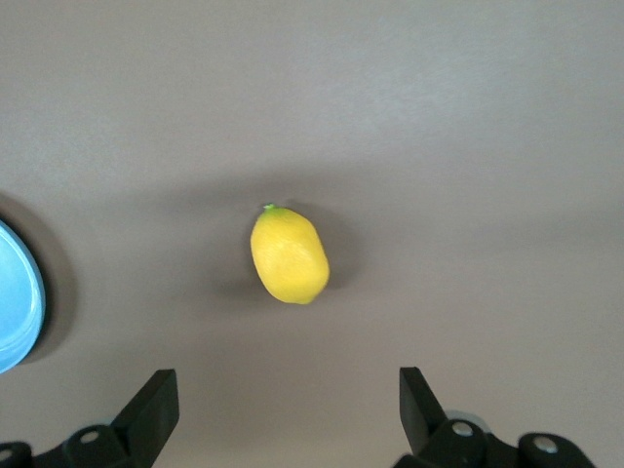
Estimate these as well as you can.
Which one are the fingertips closer to: the blue plate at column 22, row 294 or the lemon? Format: JSON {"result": "lemon"}
